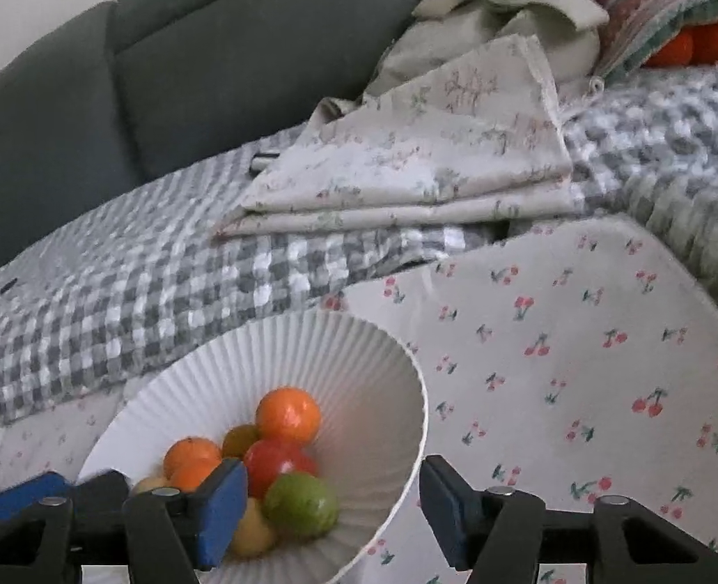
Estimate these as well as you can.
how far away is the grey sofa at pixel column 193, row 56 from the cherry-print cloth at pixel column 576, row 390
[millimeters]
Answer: 843 millimeters
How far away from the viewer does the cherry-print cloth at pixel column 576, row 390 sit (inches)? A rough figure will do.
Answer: 9 inches
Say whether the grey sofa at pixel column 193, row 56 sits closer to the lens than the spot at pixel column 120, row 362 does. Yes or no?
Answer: no
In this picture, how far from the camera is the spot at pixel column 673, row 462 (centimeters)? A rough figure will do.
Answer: 18 centimeters
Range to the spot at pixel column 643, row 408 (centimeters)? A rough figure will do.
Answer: 21 centimeters
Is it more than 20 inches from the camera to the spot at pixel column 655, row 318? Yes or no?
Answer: no
